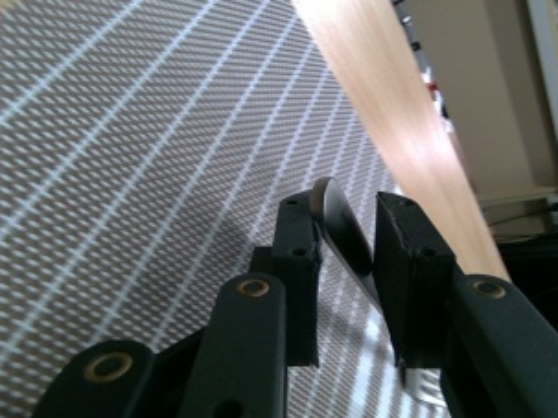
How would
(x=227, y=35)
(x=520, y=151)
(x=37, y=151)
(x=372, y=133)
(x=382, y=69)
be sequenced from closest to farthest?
(x=37, y=151)
(x=227, y=35)
(x=372, y=133)
(x=382, y=69)
(x=520, y=151)

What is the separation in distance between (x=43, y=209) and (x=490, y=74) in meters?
1.61

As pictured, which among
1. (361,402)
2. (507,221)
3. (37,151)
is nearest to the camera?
(37,151)

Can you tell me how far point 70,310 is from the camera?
8.1 cm

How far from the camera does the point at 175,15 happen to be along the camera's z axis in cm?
11.1

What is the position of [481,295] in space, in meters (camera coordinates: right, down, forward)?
(0.034, 0.015, 0.065)

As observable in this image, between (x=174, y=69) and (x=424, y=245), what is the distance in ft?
0.26

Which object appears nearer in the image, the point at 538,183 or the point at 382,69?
the point at 382,69

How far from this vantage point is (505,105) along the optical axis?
1.44 m

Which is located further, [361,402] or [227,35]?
[361,402]

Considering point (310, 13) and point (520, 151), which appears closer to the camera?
point (310, 13)

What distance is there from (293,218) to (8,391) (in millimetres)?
61

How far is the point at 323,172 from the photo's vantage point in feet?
0.52

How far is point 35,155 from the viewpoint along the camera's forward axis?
8.0 centimetres

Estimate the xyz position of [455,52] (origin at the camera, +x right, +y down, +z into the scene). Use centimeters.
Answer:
(63.3, -56.0, 137.2)

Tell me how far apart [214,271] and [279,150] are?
0.166 ft

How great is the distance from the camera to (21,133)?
79mm

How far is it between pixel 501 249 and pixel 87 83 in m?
1.64

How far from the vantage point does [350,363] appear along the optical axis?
154 mm

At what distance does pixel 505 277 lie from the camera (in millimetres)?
409

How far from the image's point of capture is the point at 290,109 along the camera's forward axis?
0.481 feet

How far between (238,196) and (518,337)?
83 millimetres

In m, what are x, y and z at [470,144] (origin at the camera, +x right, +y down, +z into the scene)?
(0.819, -0.275, 1.641)
